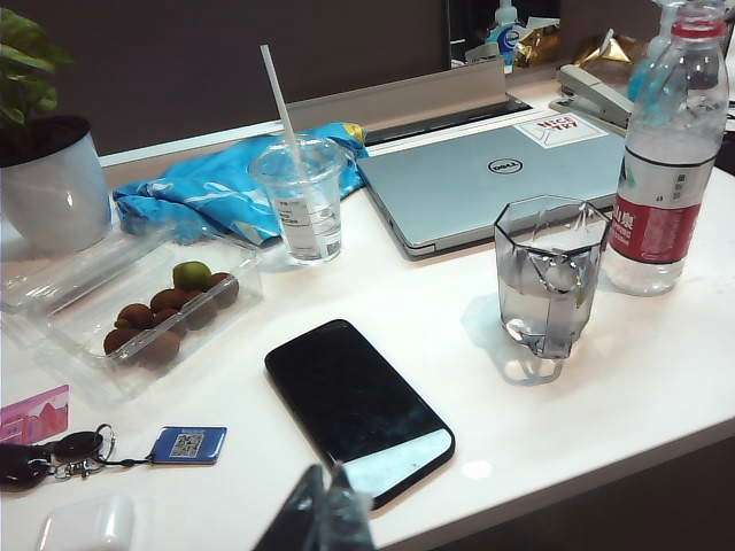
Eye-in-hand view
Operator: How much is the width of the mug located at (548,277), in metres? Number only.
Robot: 0.071
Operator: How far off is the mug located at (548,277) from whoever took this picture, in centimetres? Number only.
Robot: 35.0
